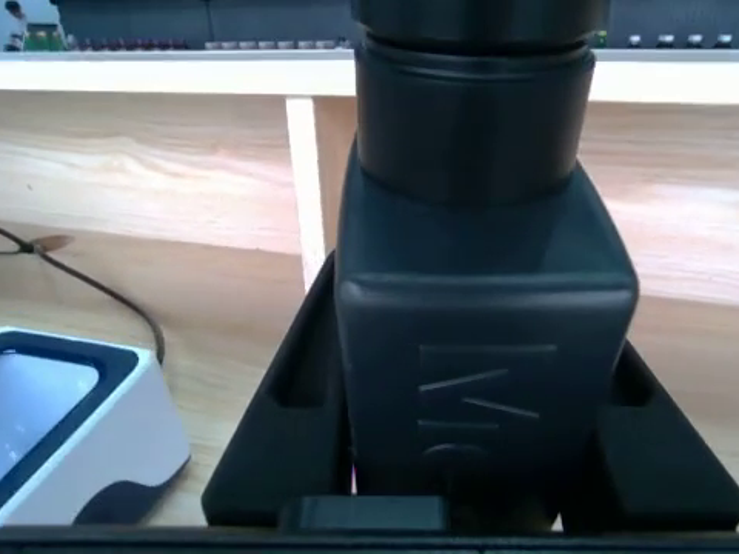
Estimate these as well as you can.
Measured from the camera, the spot at pixel x=105, y=450 is 200 mm away.
The spot at pixel x=173, y=139 appears at a camera distance of 464 mm.
The distance separating the spot at pixel x=499, y=336 and the spot at pixel x=508, y=166 is roughly 22 mm.
The spot at pixel x=538, y=163 is at a depth of 66 mm.
From where the picture was taken, the spot at pixel x=519, y=194 is about 68 mm away.
The spot at pixel x=499, y=336 appears at a camera distance of 62 mm.
From the viewpoint of this photo, the spot at pixel x=508, y=166 is 65 mm away.
